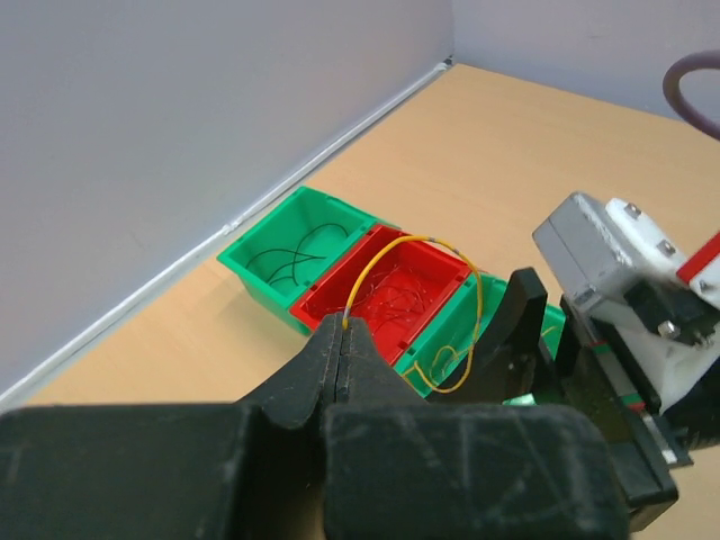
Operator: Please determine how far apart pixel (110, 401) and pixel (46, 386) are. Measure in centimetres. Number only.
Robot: 9.4
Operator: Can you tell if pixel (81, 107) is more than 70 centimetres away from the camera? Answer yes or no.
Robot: no
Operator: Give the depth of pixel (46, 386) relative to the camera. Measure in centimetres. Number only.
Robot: 50.7
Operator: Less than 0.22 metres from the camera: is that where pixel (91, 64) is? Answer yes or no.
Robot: no
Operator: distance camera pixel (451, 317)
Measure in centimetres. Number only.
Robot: 40.4
